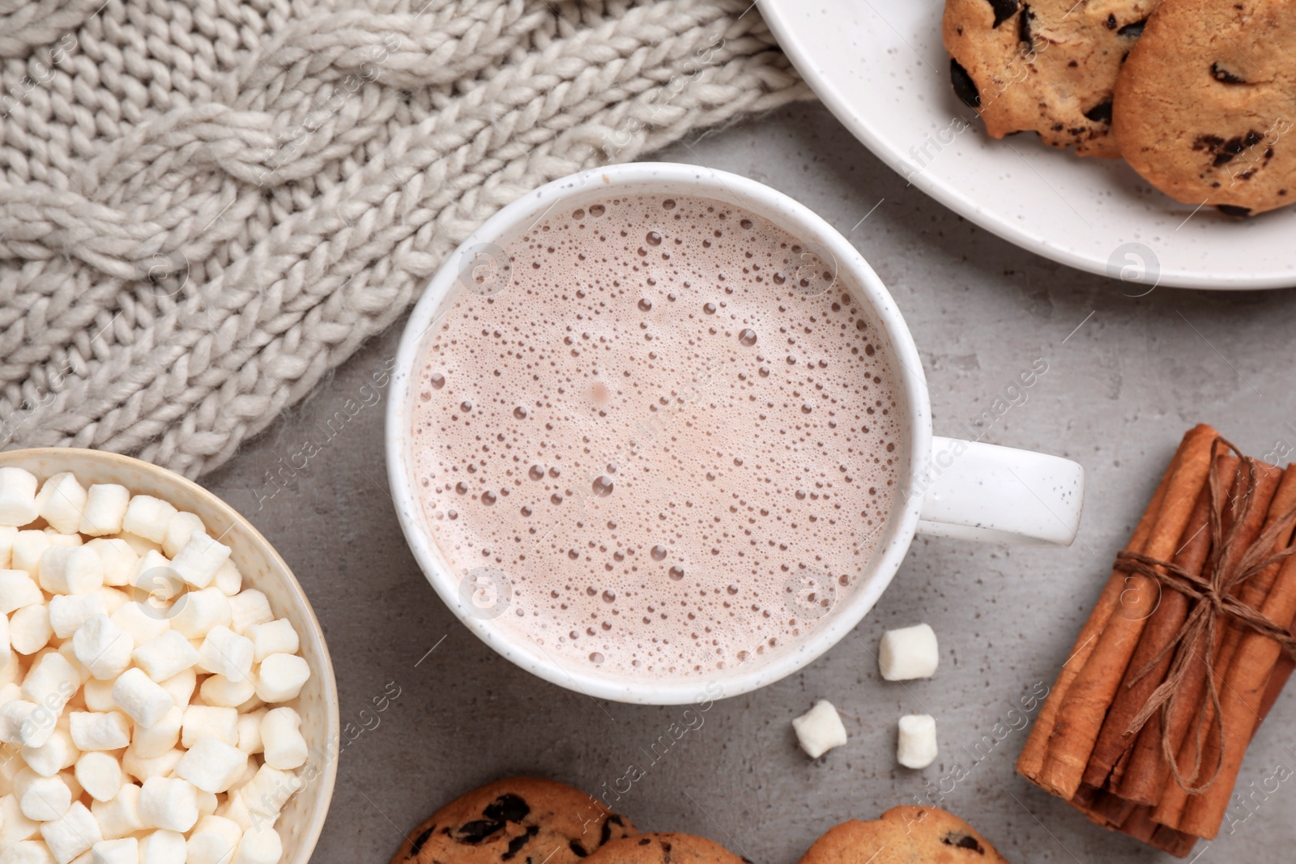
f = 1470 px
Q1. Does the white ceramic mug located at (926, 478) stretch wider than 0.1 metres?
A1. No

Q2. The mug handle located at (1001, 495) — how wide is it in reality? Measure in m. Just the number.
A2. 0.017

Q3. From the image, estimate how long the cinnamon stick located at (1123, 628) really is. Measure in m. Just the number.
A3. 0.080

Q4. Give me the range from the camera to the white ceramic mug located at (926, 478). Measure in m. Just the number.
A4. 0.247

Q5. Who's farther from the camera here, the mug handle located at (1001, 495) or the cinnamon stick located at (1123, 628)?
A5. cinnamon stick

